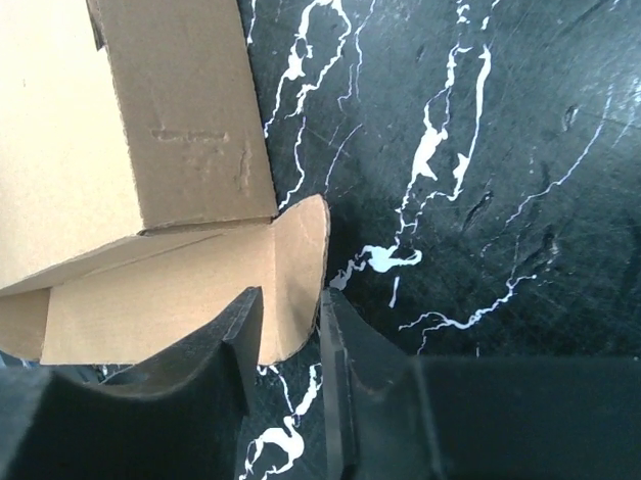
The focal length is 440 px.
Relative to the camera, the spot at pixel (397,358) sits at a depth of 8.5cm.
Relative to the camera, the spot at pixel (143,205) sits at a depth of 14.4cm.
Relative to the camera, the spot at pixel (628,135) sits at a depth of 10.8cm.
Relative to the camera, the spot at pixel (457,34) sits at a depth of 13.1cm.
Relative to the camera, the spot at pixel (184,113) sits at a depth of 16.0cm.
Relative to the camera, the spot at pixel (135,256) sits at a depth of 21.5cm.
